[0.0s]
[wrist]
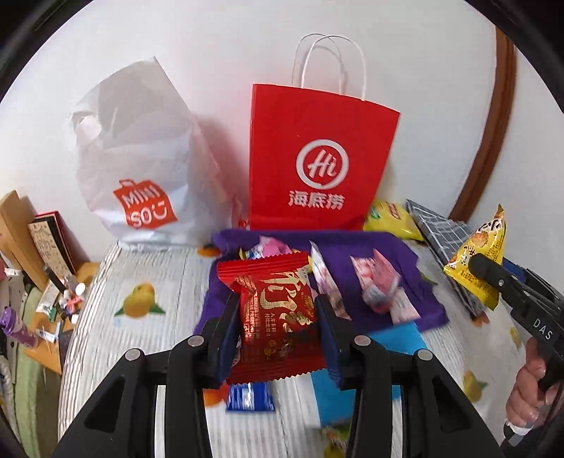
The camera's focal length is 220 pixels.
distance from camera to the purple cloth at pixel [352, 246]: 39.4 cm
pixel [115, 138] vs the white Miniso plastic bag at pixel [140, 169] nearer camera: pixel [115, 138]
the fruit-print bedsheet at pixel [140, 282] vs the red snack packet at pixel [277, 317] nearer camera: the red snack packet
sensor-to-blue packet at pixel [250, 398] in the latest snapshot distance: 18.5 cm
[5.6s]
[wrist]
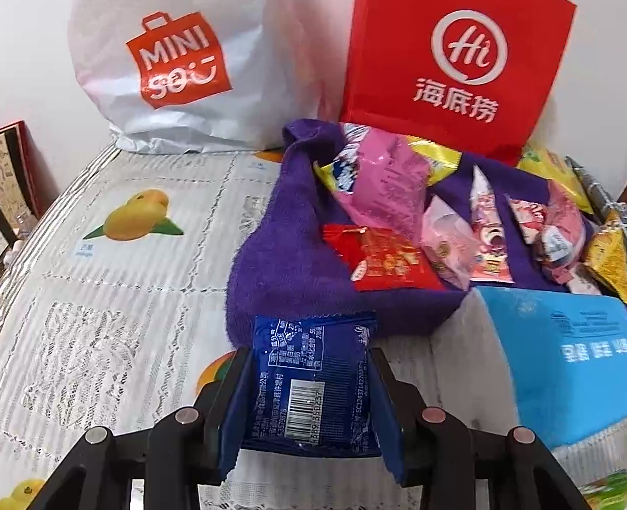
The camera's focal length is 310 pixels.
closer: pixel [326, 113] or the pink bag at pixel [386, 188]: the pink bag at pixel [386, 188]
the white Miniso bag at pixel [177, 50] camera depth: 21.8 cm
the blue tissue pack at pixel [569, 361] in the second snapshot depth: 10.2 cm
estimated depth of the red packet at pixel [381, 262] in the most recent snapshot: 16.0 cm
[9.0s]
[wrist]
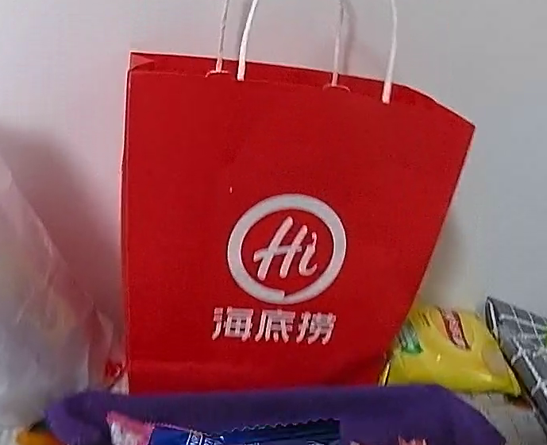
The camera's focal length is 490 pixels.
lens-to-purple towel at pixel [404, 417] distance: 39.4 cm
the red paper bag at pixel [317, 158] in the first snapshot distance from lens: 31.2 cm
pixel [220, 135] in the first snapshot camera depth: 35.8 cm
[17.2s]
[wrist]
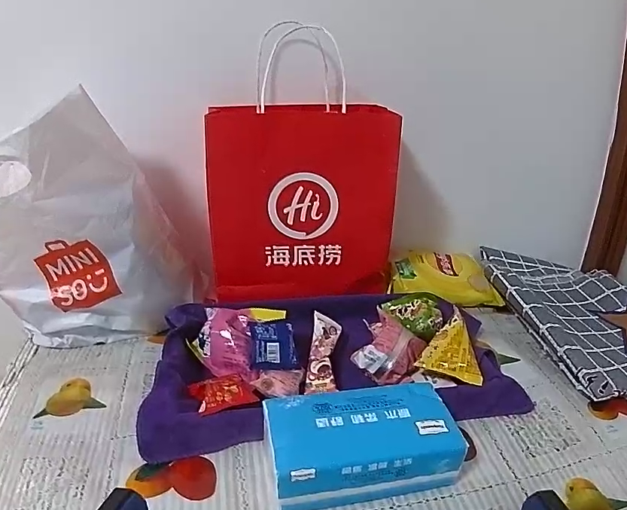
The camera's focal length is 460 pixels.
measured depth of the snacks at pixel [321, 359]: 48.1 cm
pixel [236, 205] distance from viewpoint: 55.2 cm
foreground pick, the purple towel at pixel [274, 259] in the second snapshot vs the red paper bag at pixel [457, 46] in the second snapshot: the purple towel
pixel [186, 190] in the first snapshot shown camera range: 27.7 cm
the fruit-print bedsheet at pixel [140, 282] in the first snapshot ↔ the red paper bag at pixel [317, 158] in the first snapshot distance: 34.0 cm
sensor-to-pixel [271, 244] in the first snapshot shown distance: 29.9 cm
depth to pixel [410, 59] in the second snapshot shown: 25.8 cm
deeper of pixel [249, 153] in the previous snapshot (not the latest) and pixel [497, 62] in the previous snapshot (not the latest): pixel [497, 62] in the previous snapshot (not the latest)
